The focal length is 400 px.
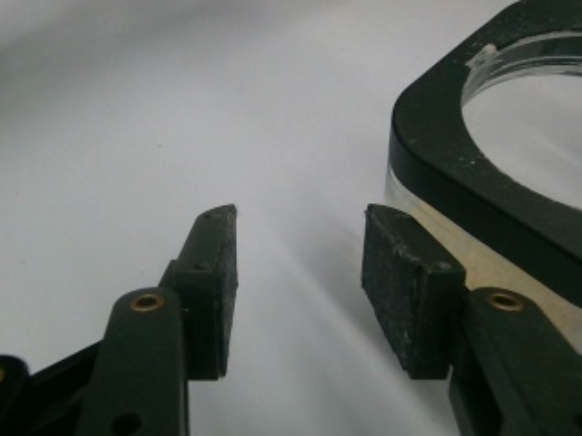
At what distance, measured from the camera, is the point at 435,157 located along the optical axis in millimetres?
90

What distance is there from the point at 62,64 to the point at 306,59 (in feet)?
0.60

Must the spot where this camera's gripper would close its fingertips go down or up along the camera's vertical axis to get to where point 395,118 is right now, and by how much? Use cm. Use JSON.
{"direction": "up", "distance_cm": 3.1}

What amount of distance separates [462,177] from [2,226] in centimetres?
23.4

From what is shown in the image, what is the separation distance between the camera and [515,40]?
0.349ft

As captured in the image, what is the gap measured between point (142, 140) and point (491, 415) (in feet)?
0.71

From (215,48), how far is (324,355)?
0.684 ft

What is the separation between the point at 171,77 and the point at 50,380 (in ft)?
0.74

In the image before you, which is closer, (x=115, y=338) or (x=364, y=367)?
(x=115, y=338)

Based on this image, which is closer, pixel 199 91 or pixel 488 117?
pixel 488 117

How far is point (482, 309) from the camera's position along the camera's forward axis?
0.222 feet

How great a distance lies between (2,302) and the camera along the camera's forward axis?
18.6cm

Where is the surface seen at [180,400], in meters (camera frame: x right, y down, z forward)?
(-0.015, 0.024, 0.052)

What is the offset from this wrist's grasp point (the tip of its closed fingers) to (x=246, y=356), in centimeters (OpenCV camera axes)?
(-2.1, 4.8, 4.2)

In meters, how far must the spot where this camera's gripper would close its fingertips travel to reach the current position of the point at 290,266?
0.06

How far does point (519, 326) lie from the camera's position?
0.210ft

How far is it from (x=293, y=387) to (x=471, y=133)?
0.14 m

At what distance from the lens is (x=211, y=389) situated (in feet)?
0.49

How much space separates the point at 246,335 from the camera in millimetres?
160

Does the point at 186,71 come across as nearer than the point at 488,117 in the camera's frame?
No

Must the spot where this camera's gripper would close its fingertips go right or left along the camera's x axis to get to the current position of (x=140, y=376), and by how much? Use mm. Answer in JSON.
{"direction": "left", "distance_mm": 24}

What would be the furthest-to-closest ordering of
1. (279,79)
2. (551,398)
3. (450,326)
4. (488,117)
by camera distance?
(279,79) > (488,117) > (450,326) > (551,398)

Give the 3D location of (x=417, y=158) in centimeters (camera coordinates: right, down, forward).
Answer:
(2.8, -1.3, 9.1)

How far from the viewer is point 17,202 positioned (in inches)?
8.59

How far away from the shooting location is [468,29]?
23.2 cm

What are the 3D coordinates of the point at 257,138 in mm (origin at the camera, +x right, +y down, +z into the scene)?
(-18, -43, 214)

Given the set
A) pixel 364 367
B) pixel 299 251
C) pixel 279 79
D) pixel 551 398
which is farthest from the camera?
pixel 279 79
